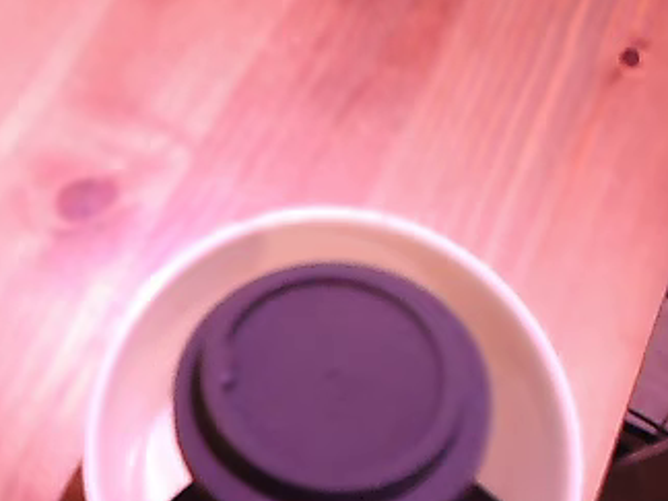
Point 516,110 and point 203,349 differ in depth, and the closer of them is point 203,349.
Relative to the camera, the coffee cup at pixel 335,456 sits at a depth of 10 centimetres.
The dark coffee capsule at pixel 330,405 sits 10 centimetres from the camera.
